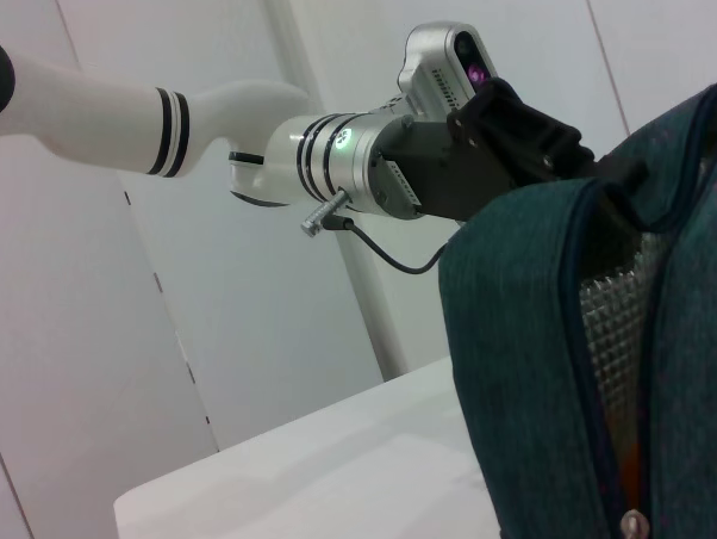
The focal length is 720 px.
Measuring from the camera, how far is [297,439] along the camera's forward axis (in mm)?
741

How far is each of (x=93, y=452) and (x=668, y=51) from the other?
4.152 feet

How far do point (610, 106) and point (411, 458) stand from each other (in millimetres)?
402

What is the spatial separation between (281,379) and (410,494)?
3.279ft

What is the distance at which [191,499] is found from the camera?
661 millimetres

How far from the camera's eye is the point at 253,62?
142.7cm

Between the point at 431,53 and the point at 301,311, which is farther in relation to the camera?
the point at 301,311

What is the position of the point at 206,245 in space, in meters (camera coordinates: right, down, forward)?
(-0.306, -0.049, 1.464)

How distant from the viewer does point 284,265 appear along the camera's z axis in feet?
4.881

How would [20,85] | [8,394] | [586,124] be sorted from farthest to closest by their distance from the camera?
[8,394] > [586,124] > [20,85]

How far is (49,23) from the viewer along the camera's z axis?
1377mm

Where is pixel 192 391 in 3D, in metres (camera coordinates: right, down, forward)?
(-0.343, 0.253, 1.502)

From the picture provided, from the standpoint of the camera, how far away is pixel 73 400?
56.60 inches

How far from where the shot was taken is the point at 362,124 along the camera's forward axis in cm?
41.5

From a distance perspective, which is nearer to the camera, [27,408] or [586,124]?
[586,124]

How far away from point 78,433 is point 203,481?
0.851 metres

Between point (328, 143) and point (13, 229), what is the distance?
3.820 feet

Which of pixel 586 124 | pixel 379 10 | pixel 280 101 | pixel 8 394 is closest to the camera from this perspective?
pixel 280 101

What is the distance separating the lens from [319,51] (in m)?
1.315

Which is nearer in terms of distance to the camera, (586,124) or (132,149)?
(132,149)

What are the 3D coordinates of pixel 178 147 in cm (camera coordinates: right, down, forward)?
(-12.2, -8.3, 49.3)

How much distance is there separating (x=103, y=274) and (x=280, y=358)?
0.389 meters

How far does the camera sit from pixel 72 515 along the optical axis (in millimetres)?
1438
